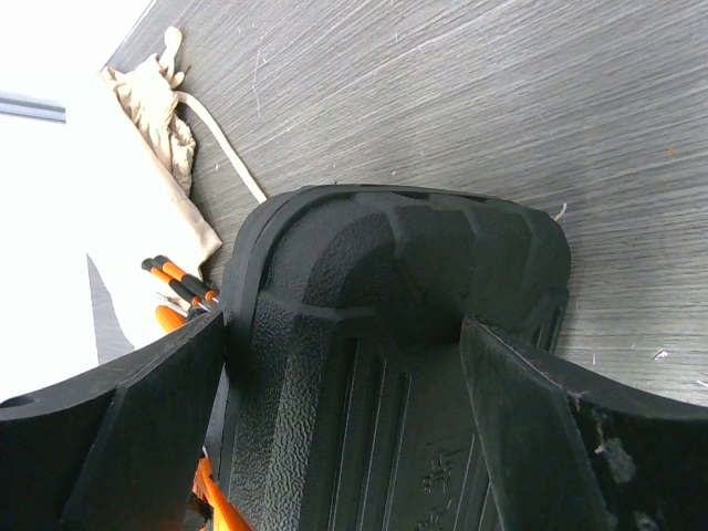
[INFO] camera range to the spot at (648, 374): 0.181 m
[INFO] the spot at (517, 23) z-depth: 0.207 m
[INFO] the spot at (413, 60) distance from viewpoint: 0.250 m
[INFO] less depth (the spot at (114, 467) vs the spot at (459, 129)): The spot at (114, 467)
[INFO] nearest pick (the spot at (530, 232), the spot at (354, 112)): The spot at (530, 232)
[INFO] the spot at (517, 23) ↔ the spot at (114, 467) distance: 0.237 m
